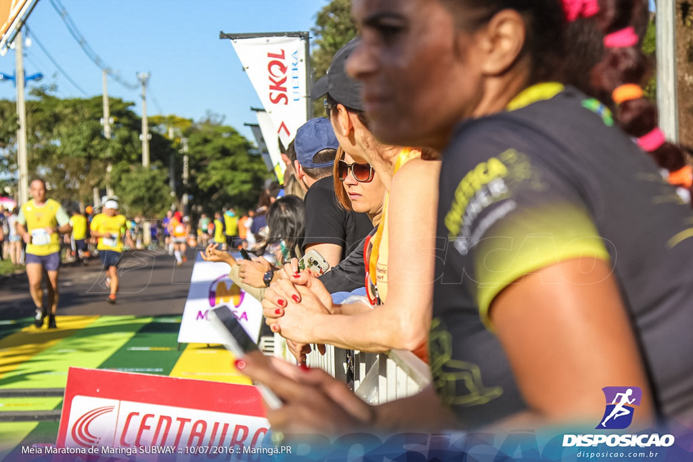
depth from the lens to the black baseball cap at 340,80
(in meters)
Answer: 3.403
